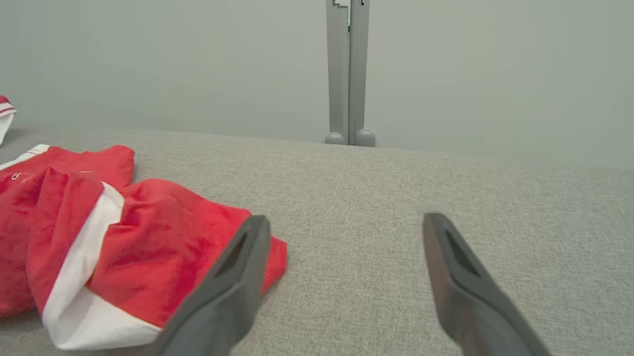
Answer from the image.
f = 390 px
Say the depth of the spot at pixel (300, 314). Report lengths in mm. 216
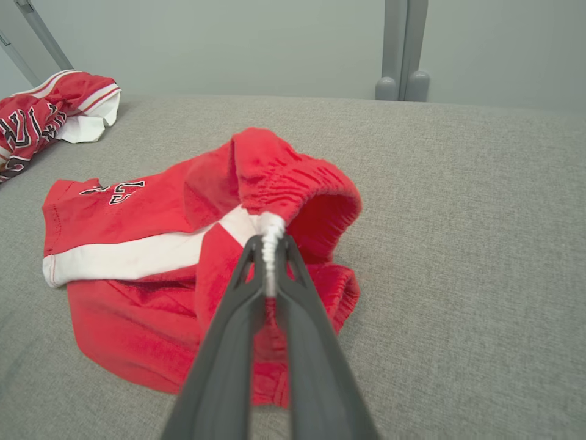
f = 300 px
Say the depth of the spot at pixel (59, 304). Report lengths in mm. 220
